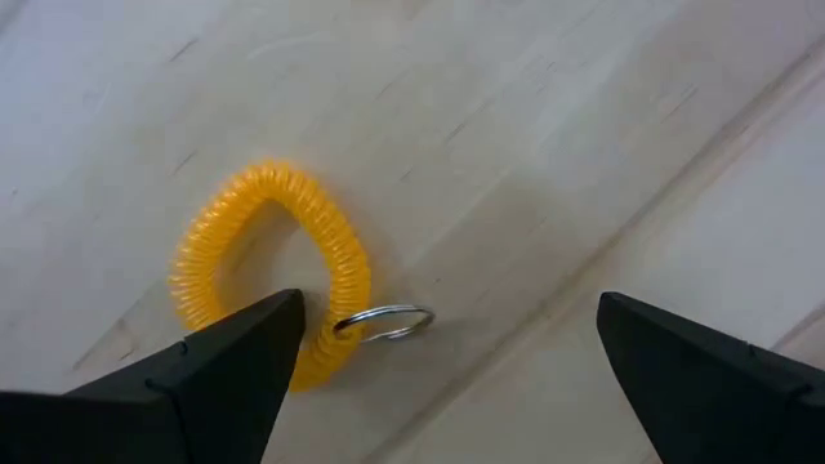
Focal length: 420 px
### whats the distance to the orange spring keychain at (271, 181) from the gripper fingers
Estimated at 5.6 centimetres.

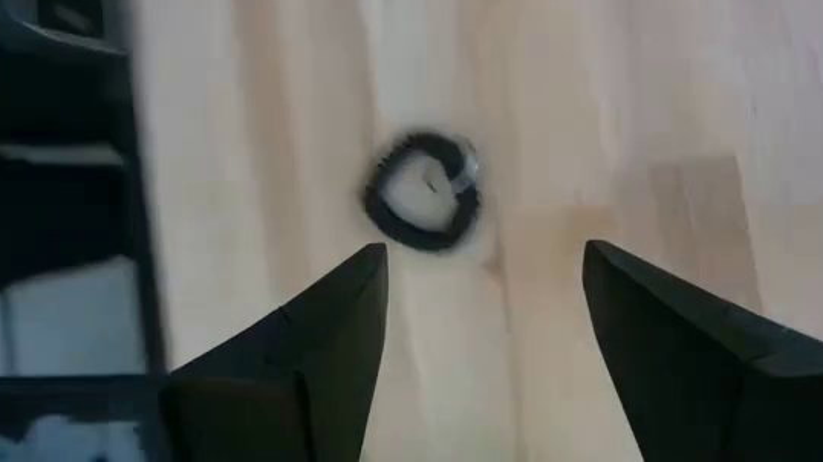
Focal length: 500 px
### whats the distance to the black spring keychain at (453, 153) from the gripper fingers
Estimated at 10.0 centimetres.

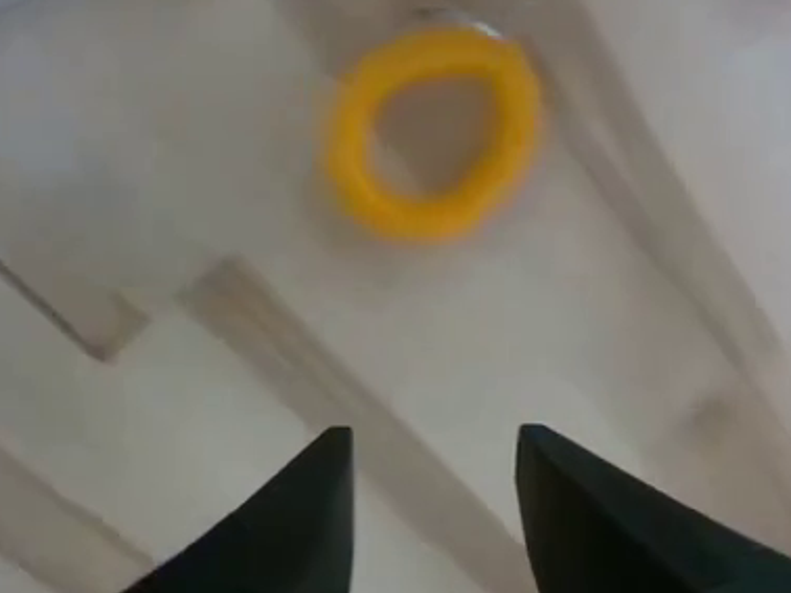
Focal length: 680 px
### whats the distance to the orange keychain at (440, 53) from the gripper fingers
Estimated at 10.0 centimetres.

